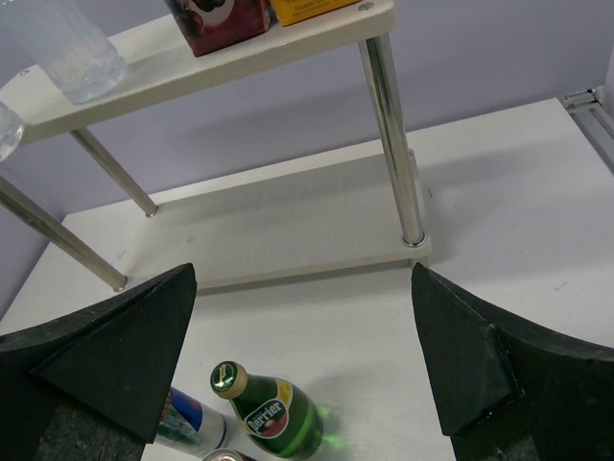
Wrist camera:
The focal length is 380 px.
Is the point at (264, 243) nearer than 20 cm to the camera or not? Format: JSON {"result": false}
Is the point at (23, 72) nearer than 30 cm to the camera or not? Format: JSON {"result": false}
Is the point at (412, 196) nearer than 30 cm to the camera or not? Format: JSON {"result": false}
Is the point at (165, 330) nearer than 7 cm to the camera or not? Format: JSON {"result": false}
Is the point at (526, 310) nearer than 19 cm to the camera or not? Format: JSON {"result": false}
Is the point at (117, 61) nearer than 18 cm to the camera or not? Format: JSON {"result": false}
